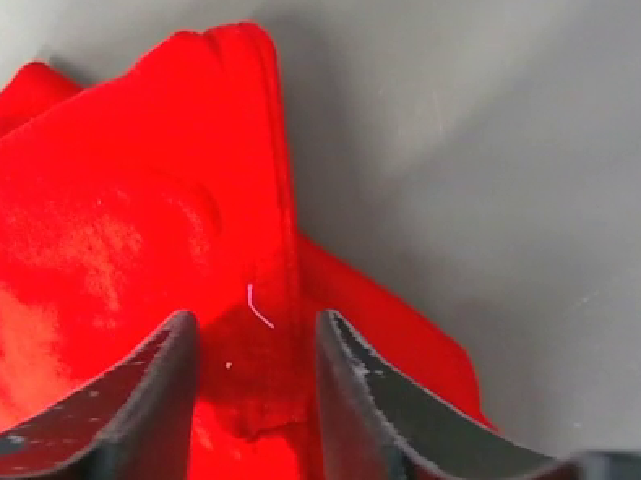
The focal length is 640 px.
The red cloth at pixel (x=125, y=218) vs the point at (x=458, y=201), which is nearer the lens?
a. the point at (x=458, y=201)
b. the red cloth at pixel (x=125, y=218)
b
How far off is the point at (x=156, y=273) from the red cloth at pixel (x=125, y=218)? Measure in centimetres.
1.5 cm
Tell me the distance from the camera to the point at (x=489, y=64).
a. 16.7 cm
b. 7.9 cm
c. 11.5 cm
d. 24.1 cm
a
how far away is the point at (x=104, y=179) from the camera in this shot
a. 15.3 cm
b. 10.3 cm
a
How far back from the lens is the point at (x=156, y=273)?
a. 15.3 cm
b. 29.8 cm
a
